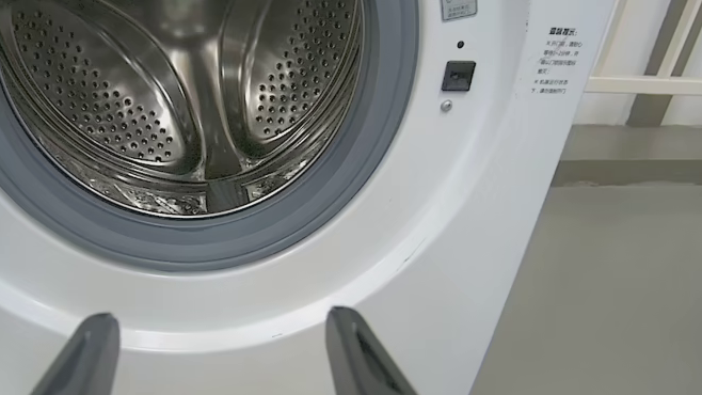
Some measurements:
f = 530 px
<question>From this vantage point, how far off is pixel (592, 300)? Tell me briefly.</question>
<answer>Estimated at 0.972 metres.</answer>
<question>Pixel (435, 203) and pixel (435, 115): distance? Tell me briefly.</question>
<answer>My estimate is 0.073 metres.</answer>
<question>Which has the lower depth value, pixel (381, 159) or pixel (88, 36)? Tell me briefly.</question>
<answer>Pixel (381, 159) is nearer.</answer>
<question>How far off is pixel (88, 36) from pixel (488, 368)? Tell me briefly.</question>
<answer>About 0.698 metres, straight-line.</answer>
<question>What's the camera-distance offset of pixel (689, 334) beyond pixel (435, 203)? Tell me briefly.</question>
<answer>0.475 metres farther.</answer>
